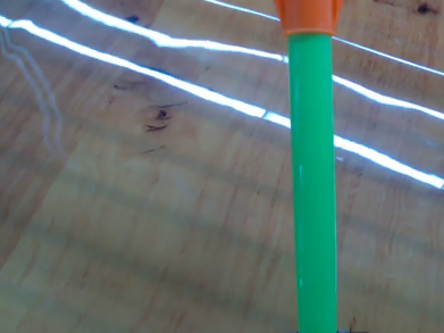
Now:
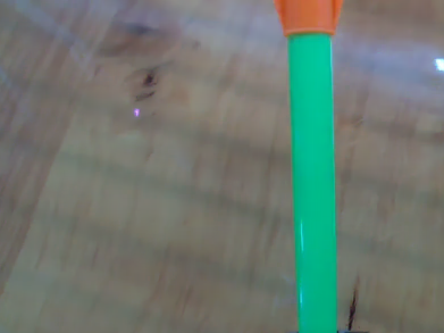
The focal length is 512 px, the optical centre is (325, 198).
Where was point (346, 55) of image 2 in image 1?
[352, 113]
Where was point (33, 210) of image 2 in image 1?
[25, 225]
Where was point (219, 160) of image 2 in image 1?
[224, 194]
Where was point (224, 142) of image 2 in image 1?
[230, 177]
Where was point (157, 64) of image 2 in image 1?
[170, 103]
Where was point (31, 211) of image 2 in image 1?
[23, 226]
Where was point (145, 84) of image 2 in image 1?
[158, 118]
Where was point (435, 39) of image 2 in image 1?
[431, 108]
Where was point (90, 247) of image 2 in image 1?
[80, 266]
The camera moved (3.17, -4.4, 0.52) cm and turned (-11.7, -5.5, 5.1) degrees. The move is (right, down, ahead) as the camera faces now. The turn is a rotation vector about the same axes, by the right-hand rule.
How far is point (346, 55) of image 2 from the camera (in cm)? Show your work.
Same point in image 1: (352, 113)
Lens distortion: small
With the camera's turn undone = (352, 113) rotated by (11.7, 5.5, -5.1) degrees = (392, -6)
Disparity in y = -6 − 55 = -61 px
Pixels from centre = -6 − 198 = -204 px
Depth = (focal length × move down − pixels from centre × move ahead) / disparity = (512 × (-4.4) − (-204) × 0.52) / (-61) = (-2252.8 − (-106.08)) / (-61) = -2146.72 / (-61) = 35.2 cm
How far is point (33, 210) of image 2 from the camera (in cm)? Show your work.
Same point in image 1: (25, 225)
Lens distortion: small
With the camera's turn undone = (25, 225) rotated by (11.7, 5.5, -5.1) degrees = (85, 145)
Disparity in y = 145 − 210 = -65 px
Pixels from centre = 145 − 198 = -53 px
Depth = (focal length × move down − pixels from centre × move ahead) / disparity = (512 × (-4.4) − (-53) × 0.52) / (-65) = (-2252.8 − (-27.56)) / (-65) = -2225.24 / (-65) = 34.2 cm
